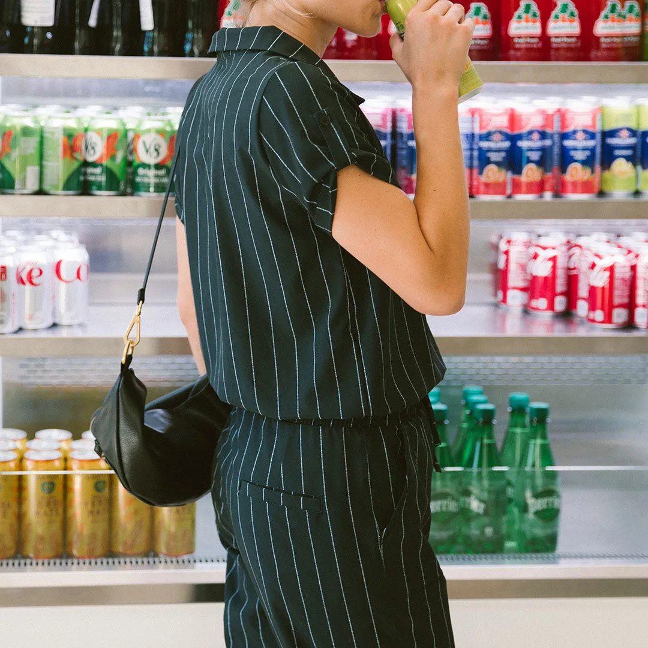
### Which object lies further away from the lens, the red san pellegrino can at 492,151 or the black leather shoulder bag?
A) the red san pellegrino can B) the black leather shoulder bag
A

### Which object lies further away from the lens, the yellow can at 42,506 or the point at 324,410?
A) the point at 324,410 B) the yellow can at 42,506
B

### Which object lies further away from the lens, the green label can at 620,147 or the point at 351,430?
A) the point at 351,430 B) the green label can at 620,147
B

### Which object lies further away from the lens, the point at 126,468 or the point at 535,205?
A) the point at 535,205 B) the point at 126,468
A

